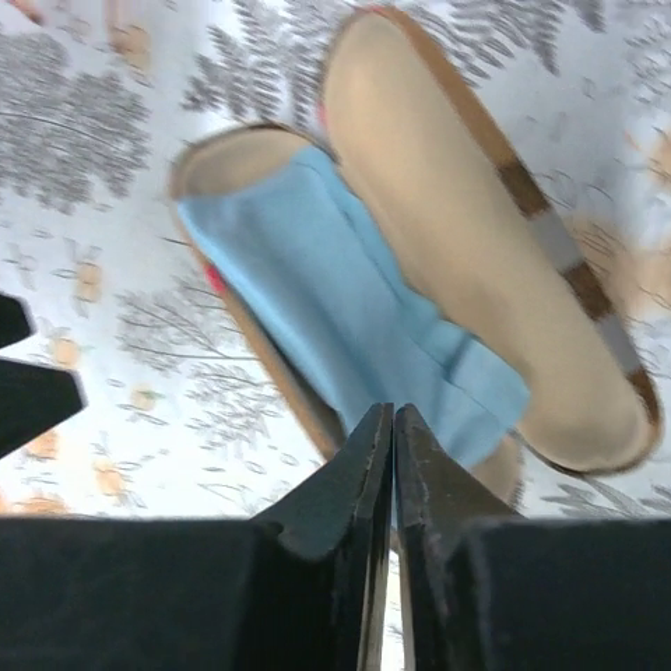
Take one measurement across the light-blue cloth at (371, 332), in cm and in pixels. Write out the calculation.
Real span ≈ 12.3 cm
Edge pixels: (246, 188), (481, 459)
Span in pixels = √((481 - 246)² + (459 - 188)²) = 359 px
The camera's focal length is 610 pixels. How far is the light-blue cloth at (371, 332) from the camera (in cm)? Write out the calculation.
Depth = focal length × real span / span in pixels = 610 × 12.3 / 359 = 20.9 cm
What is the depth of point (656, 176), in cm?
20.1
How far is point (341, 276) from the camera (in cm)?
20.9
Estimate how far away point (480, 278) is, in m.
0.20
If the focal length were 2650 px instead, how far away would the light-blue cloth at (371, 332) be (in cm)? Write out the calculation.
Depth = focal length × real span / span in pixels = 2650 × 12.3 / 359 = 90.8 cm
